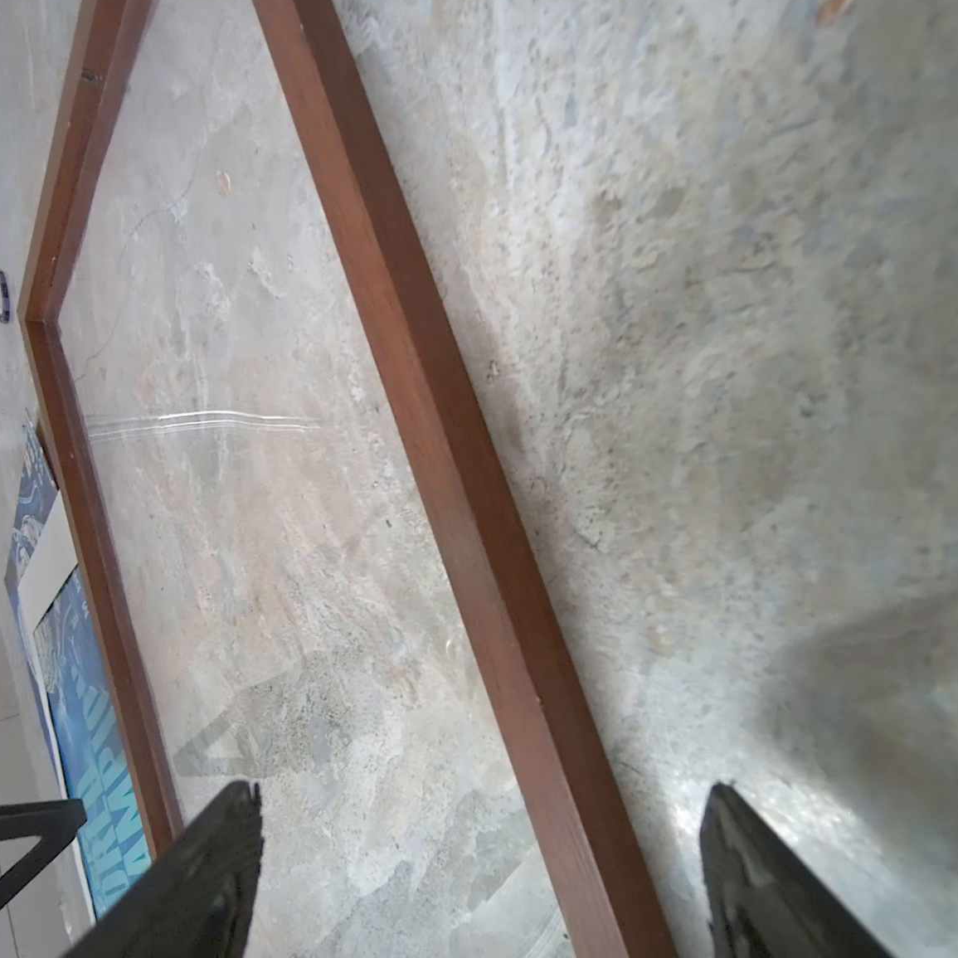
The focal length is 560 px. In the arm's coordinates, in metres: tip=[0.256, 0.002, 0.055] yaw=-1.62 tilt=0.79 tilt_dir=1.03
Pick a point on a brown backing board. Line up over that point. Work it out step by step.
Brown backing board: at (604, 887)
Spot straight below the gripper: (610, 715)
Gap right in the image ≈ 0.005 m
Gap up in the image ≈ -0.032 m
Image right, in the arm's axes = (cos(yaw), sin(yaw)) = (cos(-1.62), sin(-1.62)) = (-0.049, -0.999)
Image up, in the arm's axes = (-sin(yaw), cos(yaw)) = (0.999, -0.049)
Move = gap right × image right + gap up × image up = 0.005 × (-0.049, -0.999) + (-0.032) × (0.999, -0.049) = (-0.032, -0.003) m
Target = tip + move = (0.256, 0.002) + (-0.032, -0.003) = (0.224, -0.001) m
Length of the move = √((-0.032)² + (-0.003)²) = 0.032 m
Lined up before moving (within 0.02 m)? 0.032 ≥ 0.02, so no
